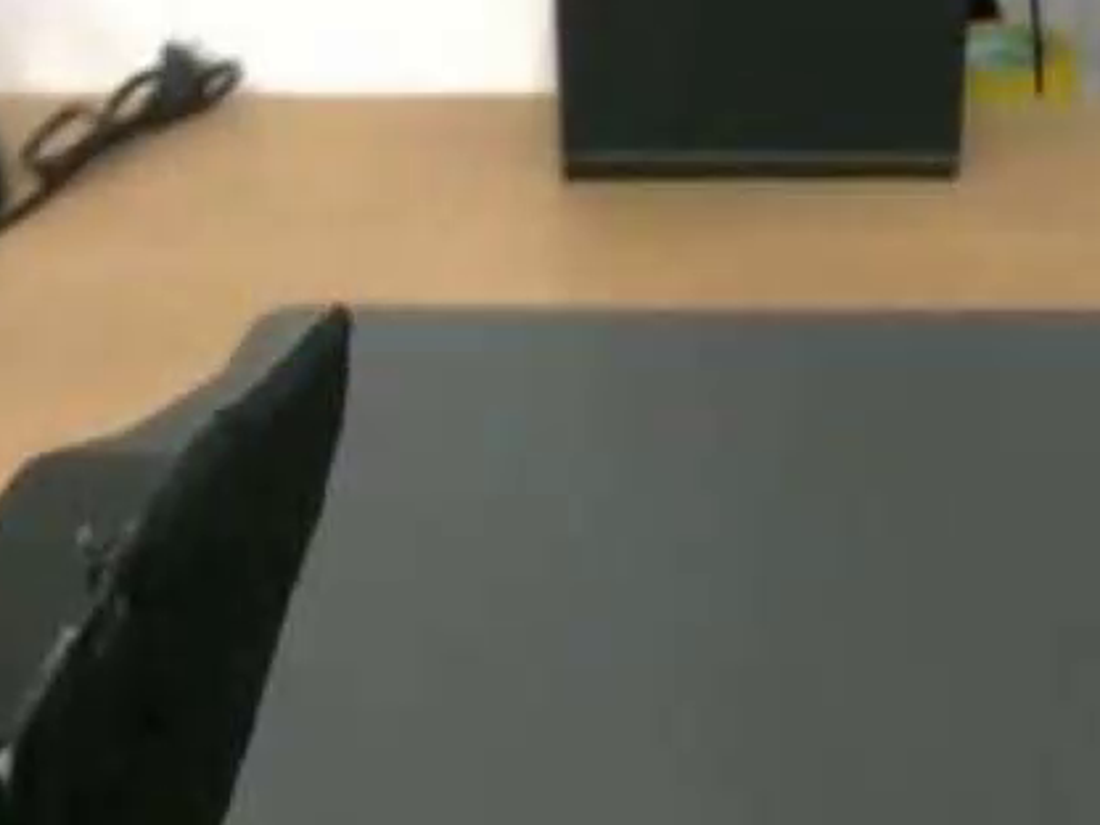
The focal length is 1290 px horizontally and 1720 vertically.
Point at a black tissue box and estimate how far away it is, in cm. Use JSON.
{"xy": [733, 40], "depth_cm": 61.7}
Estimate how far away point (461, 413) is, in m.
0.468
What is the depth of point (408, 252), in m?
0.581
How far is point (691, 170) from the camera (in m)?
0.642
